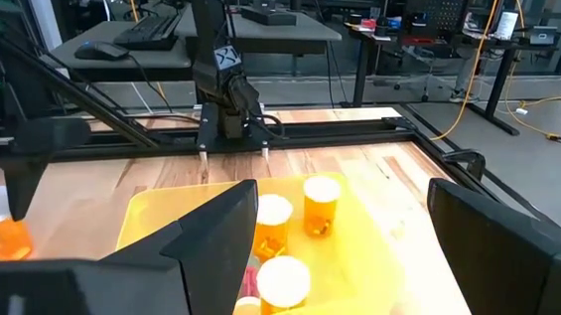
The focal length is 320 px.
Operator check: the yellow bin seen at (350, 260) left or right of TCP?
right

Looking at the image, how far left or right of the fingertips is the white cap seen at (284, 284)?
left: 3.7 centimeters

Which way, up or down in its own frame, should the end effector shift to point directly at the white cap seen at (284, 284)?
down

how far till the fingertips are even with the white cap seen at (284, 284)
~10.6 centimeters

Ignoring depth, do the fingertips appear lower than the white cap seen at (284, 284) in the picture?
no

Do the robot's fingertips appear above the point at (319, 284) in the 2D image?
yes

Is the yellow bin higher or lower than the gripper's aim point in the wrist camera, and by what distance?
down: 20.8 centimeters

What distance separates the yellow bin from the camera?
~36.9 centimeters

